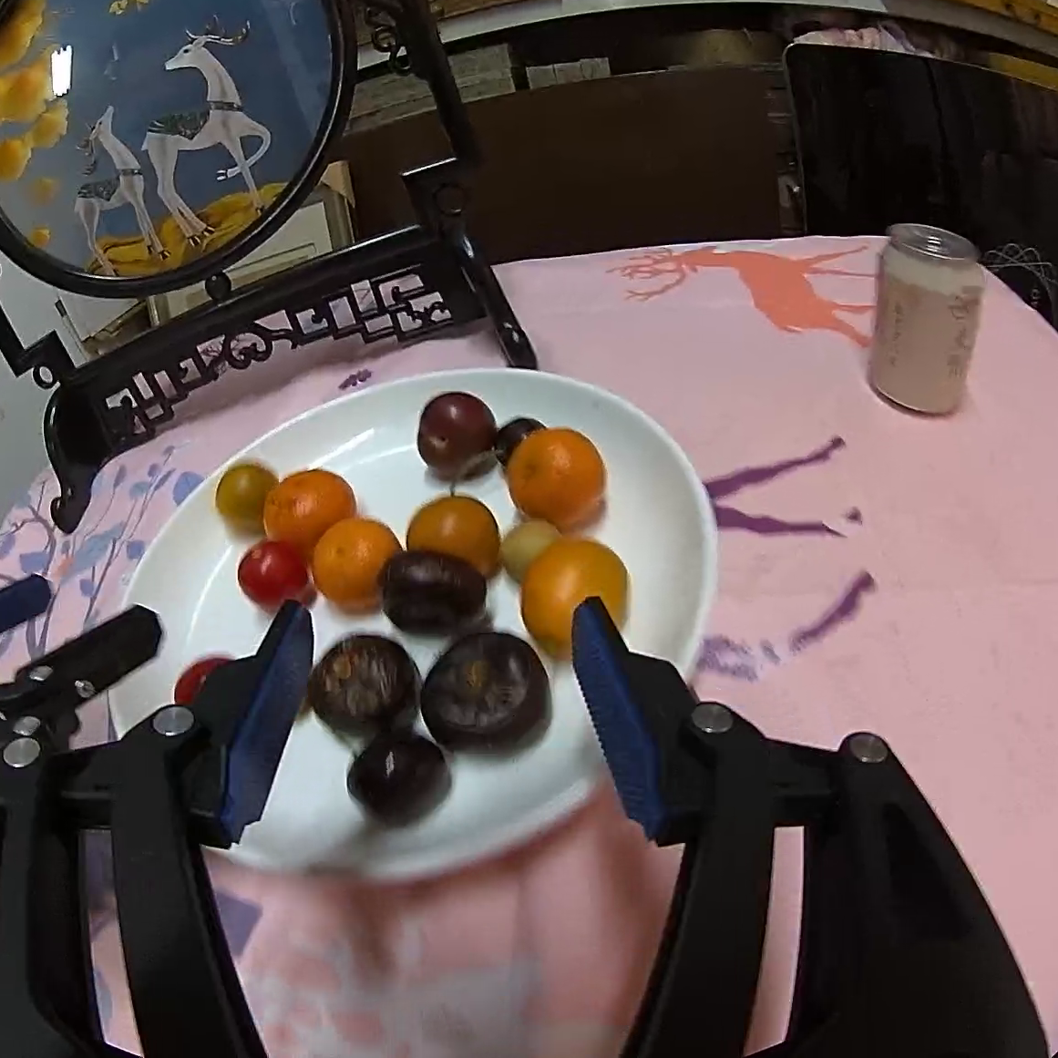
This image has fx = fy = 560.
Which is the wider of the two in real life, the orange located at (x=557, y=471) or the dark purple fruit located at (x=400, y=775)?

The orange.

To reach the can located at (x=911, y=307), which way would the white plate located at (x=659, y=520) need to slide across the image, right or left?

Right.

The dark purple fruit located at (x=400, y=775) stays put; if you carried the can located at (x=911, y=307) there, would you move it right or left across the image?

Left.

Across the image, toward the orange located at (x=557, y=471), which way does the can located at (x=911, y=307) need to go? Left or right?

Left.

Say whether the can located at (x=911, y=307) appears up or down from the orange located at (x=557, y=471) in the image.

Up.

